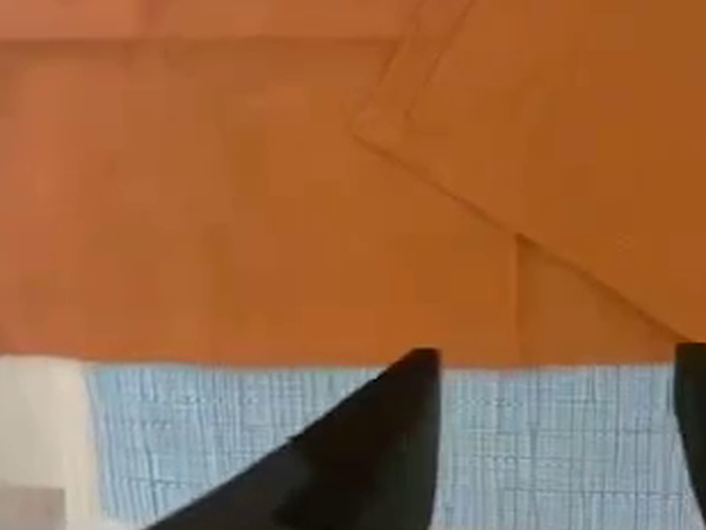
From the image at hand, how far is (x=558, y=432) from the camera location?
268 millimetres

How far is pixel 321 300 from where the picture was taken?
11.14 inches

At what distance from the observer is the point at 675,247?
9.59 inches

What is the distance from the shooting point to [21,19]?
0.966 feet

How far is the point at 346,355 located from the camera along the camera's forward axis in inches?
11.20

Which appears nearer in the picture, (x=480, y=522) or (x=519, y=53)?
(x=519, y=53)

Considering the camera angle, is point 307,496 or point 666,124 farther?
point 666,124

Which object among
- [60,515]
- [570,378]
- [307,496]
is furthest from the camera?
[60,515]

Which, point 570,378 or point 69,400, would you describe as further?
point 69,400

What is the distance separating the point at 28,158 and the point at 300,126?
10.7 cm

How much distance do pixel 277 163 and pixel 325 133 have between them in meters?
0.021

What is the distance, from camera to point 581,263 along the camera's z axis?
25.4 centimetres

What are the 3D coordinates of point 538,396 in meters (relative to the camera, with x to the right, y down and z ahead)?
(0.068, 0.049, 0.268)

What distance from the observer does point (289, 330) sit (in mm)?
289

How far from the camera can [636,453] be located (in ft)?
0.859

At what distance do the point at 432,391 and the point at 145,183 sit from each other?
0.223 meters

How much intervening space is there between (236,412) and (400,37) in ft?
0.510

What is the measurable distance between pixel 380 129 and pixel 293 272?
63 mm

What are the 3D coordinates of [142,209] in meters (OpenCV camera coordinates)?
(-0.077, -0.021, 0.295)

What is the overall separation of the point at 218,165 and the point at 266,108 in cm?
2.8

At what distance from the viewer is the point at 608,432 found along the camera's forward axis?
0.263 m

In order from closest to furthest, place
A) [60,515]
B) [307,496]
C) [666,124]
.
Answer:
[307,496]
[666,124]
[60,515]

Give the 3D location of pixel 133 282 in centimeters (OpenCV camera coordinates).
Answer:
(-8.2, 0.6, 30.2)
